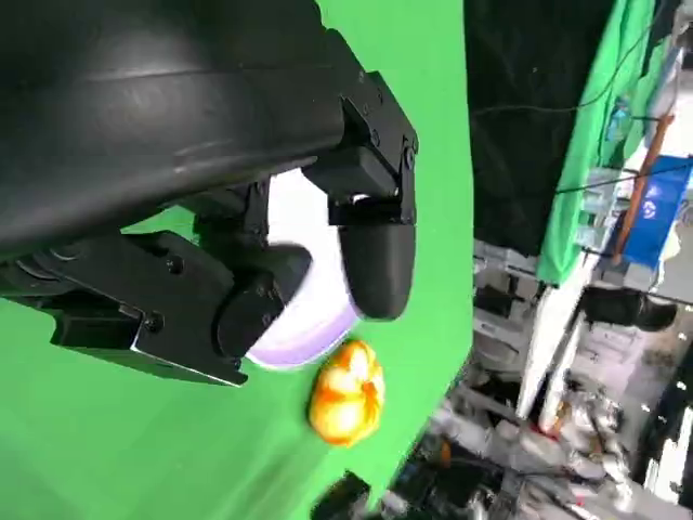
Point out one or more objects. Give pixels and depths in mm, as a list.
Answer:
- plate [314, 324]: 388 mm

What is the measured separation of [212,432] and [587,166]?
0.849m

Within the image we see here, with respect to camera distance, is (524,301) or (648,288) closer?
(648,288)

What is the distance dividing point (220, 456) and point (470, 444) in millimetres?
2712

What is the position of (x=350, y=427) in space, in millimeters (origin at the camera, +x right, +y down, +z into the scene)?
(-2, 162, 414)

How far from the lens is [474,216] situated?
1.087 m

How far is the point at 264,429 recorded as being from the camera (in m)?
0.375

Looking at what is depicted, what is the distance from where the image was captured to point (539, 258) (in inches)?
40.56

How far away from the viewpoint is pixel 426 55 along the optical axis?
0.426 meters

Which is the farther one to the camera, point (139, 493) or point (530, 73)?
point (530, 73)

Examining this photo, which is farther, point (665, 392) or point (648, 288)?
point (665, 392)

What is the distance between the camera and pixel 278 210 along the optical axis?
313 mm

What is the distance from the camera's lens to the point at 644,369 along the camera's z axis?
13.734ft

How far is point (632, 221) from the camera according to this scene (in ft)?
3.290

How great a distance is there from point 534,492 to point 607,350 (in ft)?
7.515

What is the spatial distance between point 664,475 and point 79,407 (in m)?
4.924

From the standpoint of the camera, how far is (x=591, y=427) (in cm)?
258.4

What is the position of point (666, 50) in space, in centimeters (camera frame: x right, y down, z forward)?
(83.8, -56.6, 112.5)
